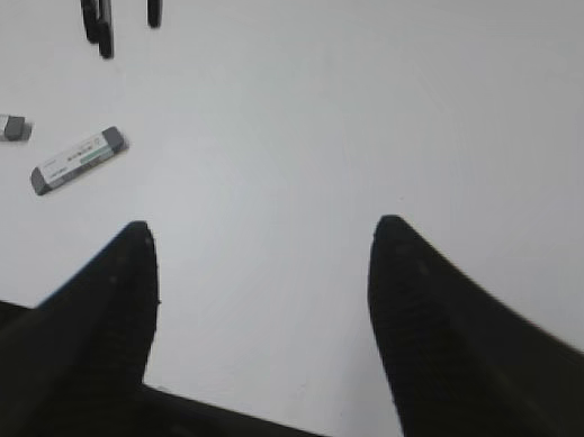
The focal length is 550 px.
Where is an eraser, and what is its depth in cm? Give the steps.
Location: (106, 144)
Endpoints: (33, 185), (121, 135)
Size in the image = sqrt((121 - 33)^2 + (185 - 135)^2) = 101 px
Real size ≈ 6.1 cm
Depth = focal length * real size / size in the image = 550 * 6.1 / 101 = 33.2 cm
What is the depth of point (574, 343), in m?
0.30
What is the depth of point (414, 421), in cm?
9.5
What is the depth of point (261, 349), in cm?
30.6
